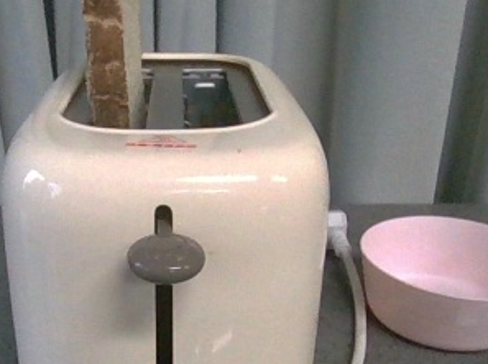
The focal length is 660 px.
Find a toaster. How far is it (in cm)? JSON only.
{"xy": [168, 240], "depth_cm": 20.7}
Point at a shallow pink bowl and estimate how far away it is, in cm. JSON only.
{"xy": [470, 305], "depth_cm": 37.1}
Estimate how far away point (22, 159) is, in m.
0.23
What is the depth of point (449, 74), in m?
0.55
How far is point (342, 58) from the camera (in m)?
0.58
